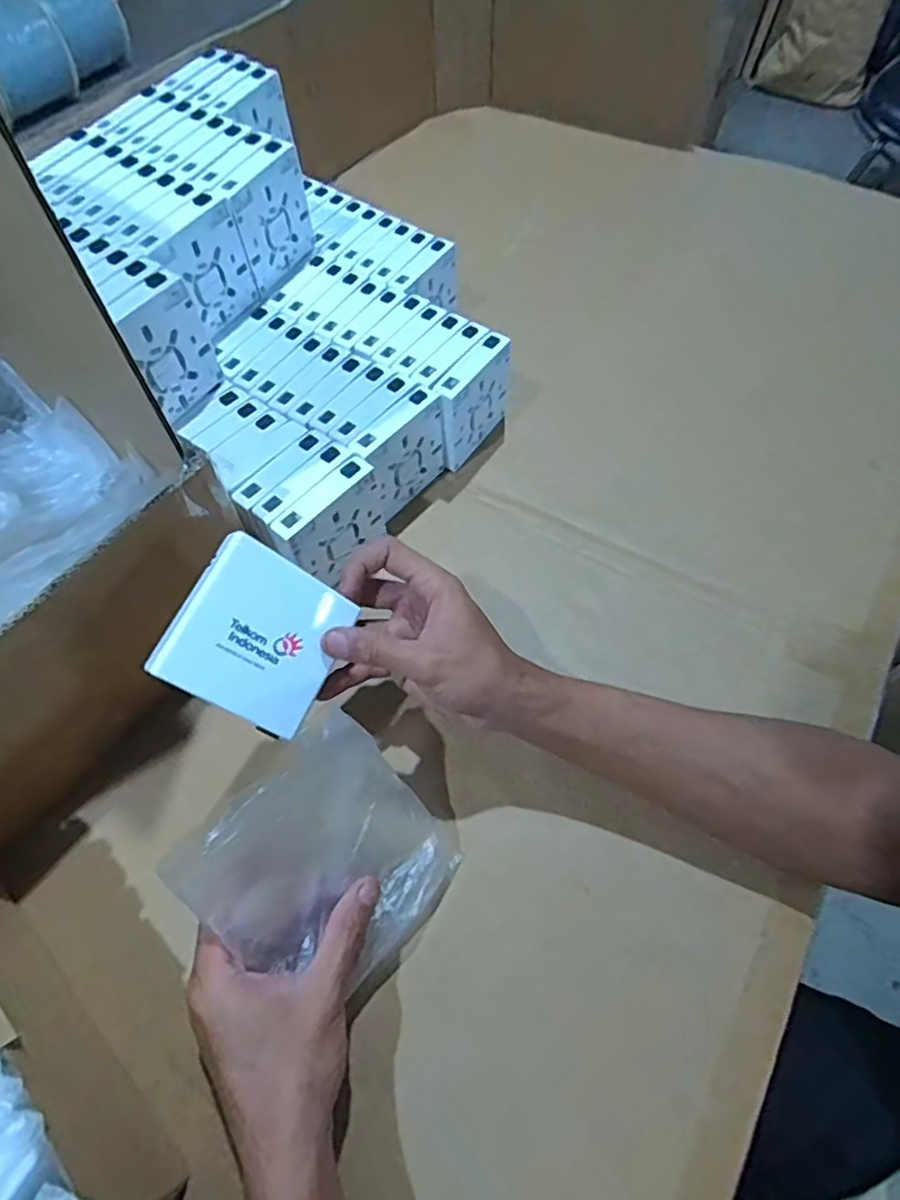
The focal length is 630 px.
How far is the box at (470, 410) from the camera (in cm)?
54.2
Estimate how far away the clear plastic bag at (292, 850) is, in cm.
35.4
